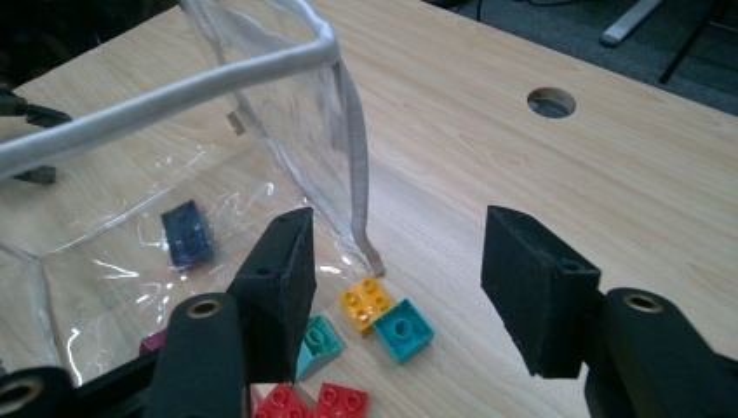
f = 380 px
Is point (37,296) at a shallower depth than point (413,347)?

no

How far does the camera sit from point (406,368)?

About 267 millimeters from the camera.

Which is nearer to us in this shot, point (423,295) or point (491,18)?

Looks like point (423,295).

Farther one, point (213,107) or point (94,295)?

The farther one is point (213,107).

